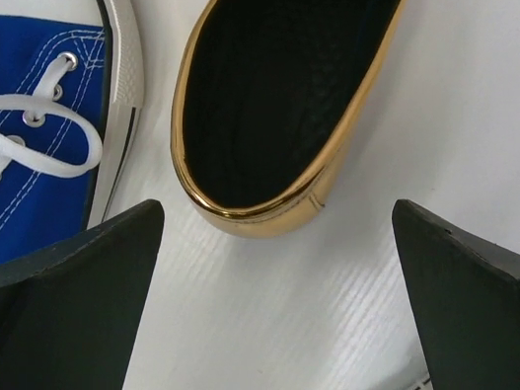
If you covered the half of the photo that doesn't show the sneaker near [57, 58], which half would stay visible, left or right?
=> left
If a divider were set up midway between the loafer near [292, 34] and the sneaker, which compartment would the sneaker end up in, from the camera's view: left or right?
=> left
